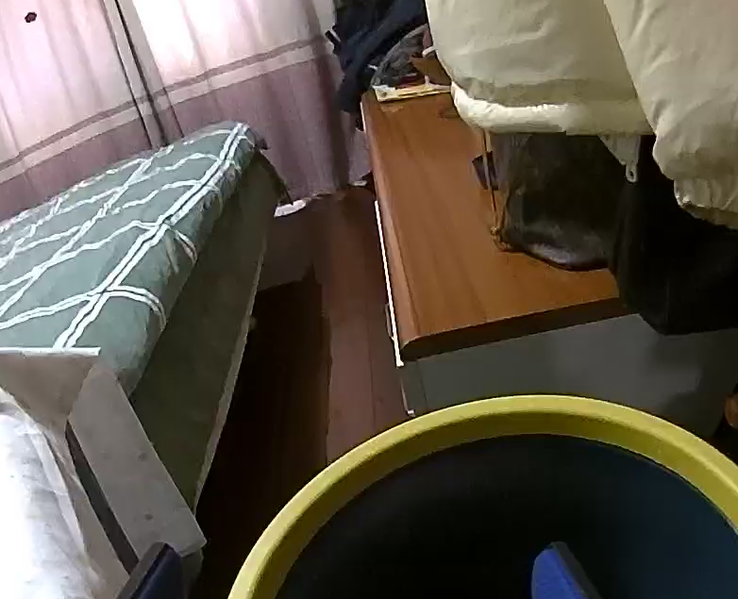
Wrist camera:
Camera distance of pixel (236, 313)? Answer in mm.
approximately 1404 mm

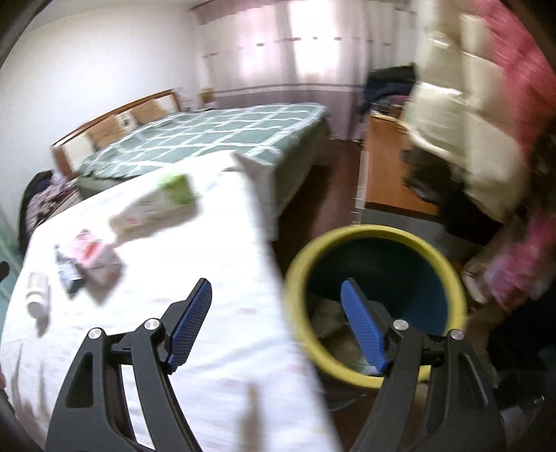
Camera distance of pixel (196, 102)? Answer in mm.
approximately 2921 mm

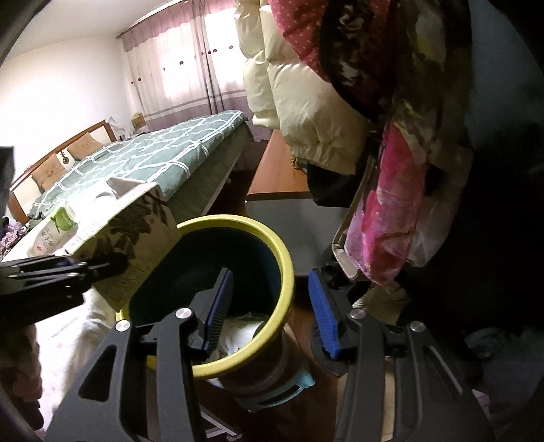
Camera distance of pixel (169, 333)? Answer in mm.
approximately 61 mm

